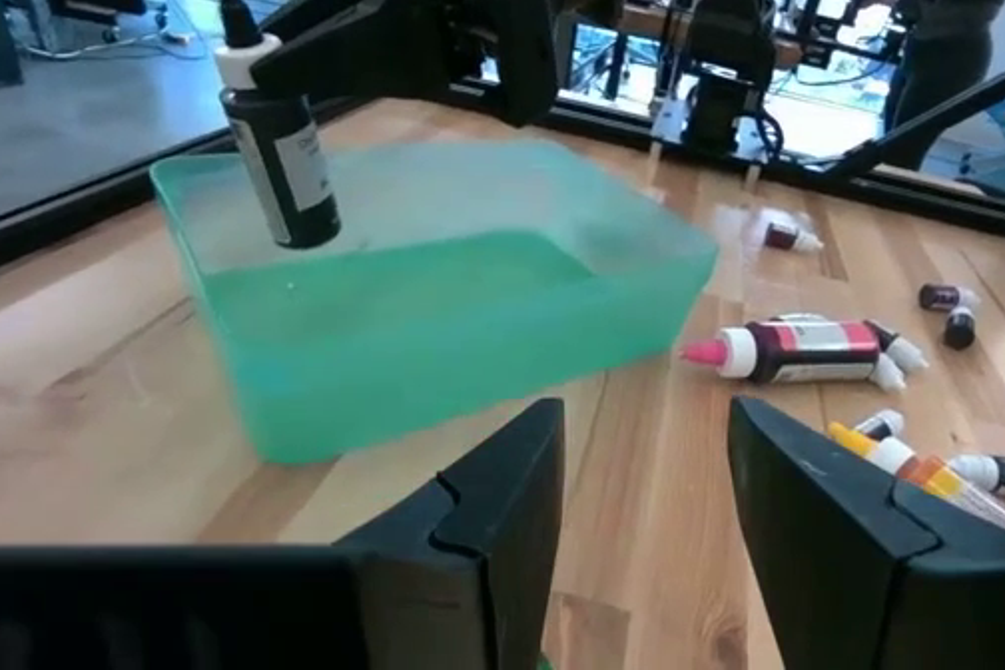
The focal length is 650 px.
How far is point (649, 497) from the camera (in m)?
0.289
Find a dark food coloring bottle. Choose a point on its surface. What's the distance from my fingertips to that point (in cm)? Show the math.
Where the fingertips would meet: at (652, 430), depth ≈ 11.0 cm
Dark food coloring bottle: at (280, 136), depth ≈ 28.0 cm
Ahead = object depth - fingertip depth = 28.0 - 11.0 = 17.0 cm
Right of the fingertips ≈ -14.6 cm
Down from the fingertips ≈ -9.8 cm
Distance = √(ahead² + right² + down²) = √(17.0² + (-14.6)² + (-9.8)²) = 24.5 cm
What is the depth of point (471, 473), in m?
0.076
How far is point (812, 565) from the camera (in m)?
0.073
